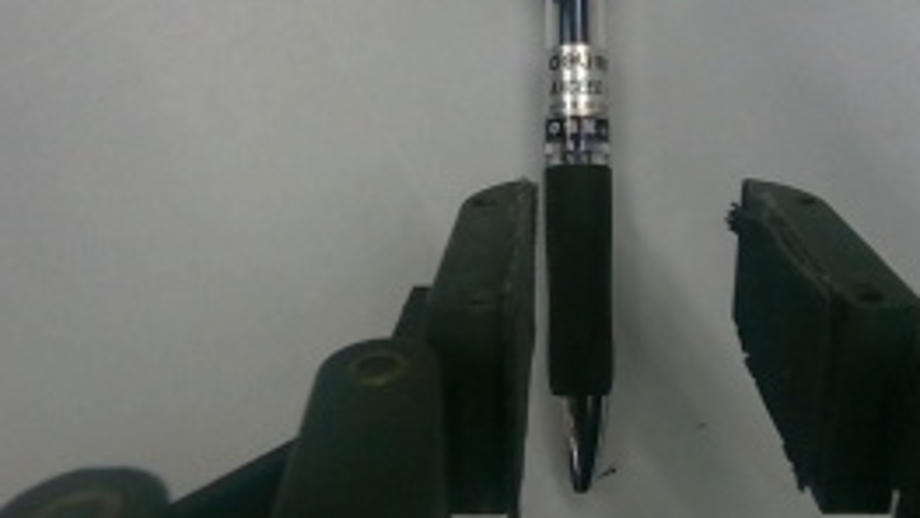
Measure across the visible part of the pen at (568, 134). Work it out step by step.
Actual size ≈ 1.1 cm
Endpoints: (546, 136), (609, 133)
Size in the image = sqrt((609 - 546)^2 + (136 - 133)^2) = 63 px
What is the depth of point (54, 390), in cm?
13.2
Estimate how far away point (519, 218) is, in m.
0.095
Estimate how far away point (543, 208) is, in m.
0.132
